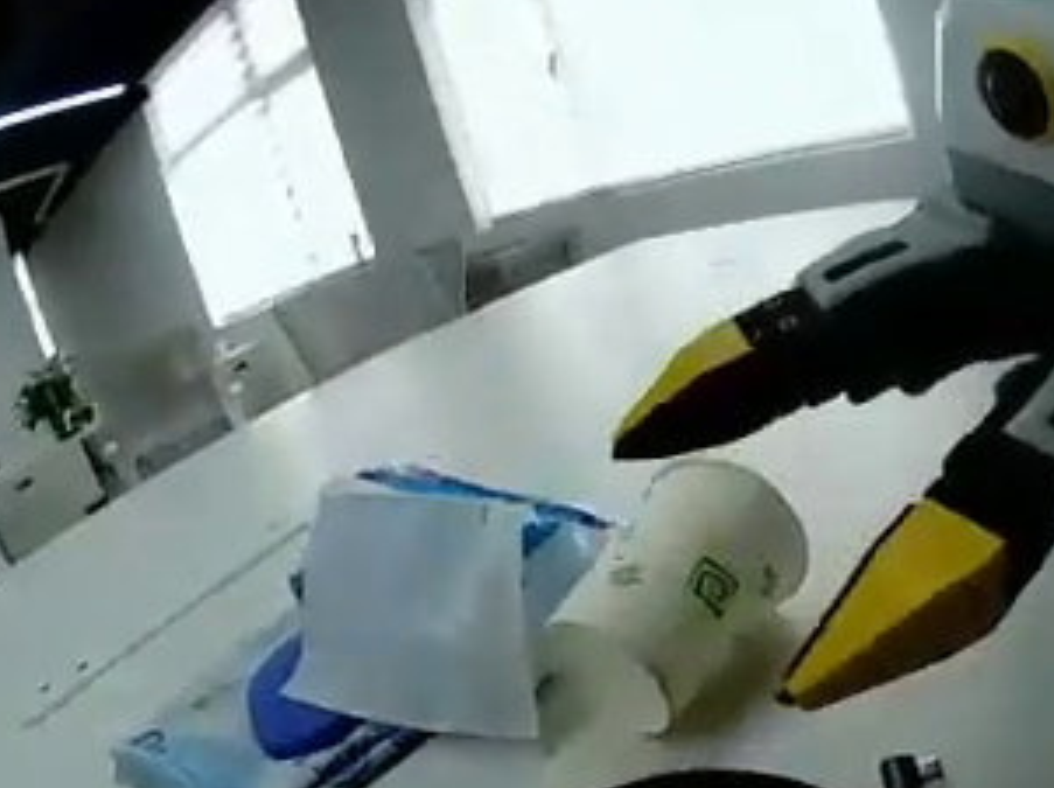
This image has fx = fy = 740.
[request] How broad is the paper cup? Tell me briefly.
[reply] Maybe 2.2 inches.
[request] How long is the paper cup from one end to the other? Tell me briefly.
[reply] Looks like 4.0 inches.
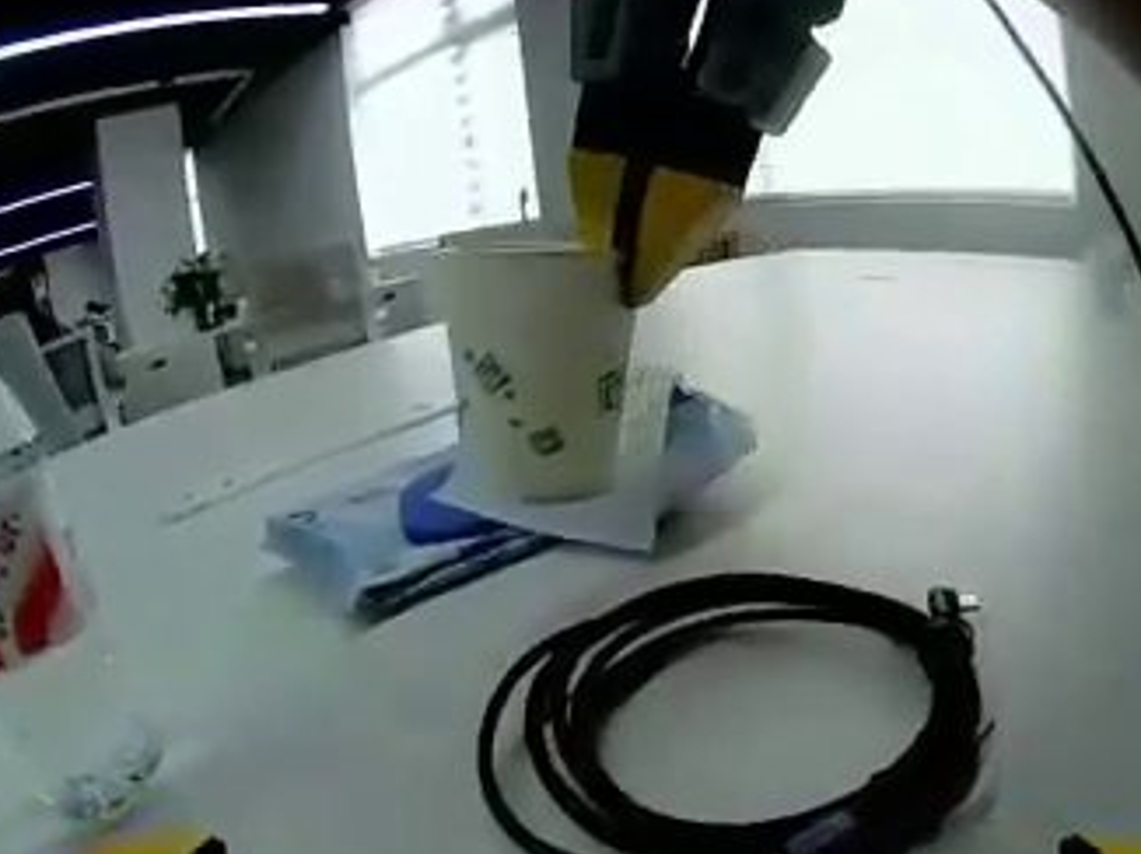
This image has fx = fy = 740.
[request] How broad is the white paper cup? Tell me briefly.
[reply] Maybe 2.1 inches.
